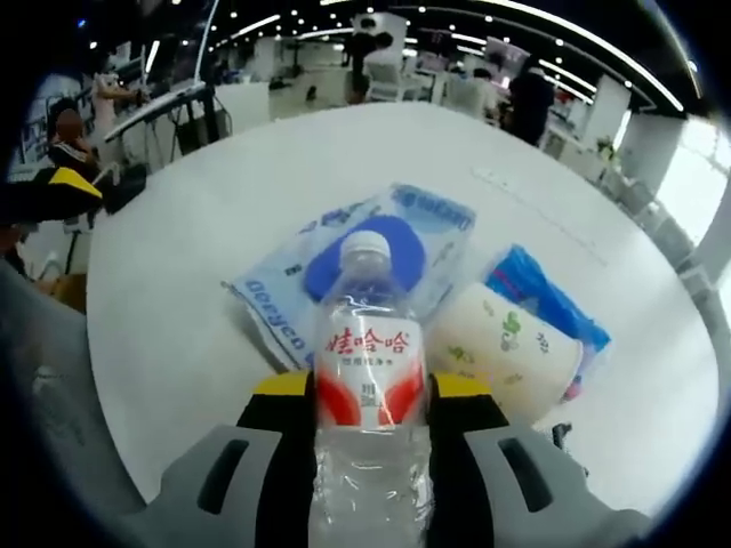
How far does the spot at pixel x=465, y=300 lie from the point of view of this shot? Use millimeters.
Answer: It's 126 mm away.
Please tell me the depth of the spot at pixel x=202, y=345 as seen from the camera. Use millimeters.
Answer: I'd say 139 mm.
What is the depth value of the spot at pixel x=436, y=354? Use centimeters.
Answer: Looks like 12.2 cm.
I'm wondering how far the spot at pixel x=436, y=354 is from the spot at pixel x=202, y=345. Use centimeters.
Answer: roughly 15.9 cm
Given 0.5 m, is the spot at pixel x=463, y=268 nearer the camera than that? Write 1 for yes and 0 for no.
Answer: 1
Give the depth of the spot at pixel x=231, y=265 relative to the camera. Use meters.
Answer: 0.190 m or so.
